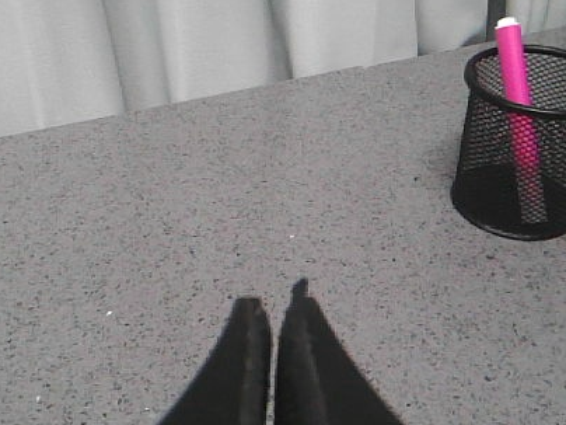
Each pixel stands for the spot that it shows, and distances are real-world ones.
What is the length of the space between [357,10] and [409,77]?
0.076 metres

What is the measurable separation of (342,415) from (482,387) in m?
0.298

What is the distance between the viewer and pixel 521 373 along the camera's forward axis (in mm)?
362

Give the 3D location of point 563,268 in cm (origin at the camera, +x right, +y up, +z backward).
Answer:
(16.7, -3.3, -42.0)

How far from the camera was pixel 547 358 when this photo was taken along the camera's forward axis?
0.369m

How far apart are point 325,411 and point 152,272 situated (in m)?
0.346

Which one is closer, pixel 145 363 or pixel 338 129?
pixel 145 363

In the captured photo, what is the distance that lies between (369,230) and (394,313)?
2.78 inches

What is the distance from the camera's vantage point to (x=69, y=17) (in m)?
0.489

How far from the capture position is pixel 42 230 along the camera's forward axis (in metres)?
0.446

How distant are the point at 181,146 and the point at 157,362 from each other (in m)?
0.202

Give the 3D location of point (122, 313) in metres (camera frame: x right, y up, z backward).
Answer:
(-0.090, -0.056, -0.392)

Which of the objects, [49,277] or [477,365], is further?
[49,277]

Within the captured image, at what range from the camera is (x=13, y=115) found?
1.751ft

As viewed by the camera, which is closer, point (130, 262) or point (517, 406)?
point (517, 406)

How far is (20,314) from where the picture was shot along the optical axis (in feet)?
1.282

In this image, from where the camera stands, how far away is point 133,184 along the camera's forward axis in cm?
48.5

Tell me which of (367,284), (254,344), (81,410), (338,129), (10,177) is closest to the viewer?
(254,344)

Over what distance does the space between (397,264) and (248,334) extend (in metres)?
0.334

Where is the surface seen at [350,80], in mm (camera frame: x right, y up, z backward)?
(60, 117, -604)

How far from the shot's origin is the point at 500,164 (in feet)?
1.384

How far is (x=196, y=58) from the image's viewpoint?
559 millimetres

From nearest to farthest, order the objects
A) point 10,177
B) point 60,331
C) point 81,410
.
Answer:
point 81,410
point 60,331
point 10,177
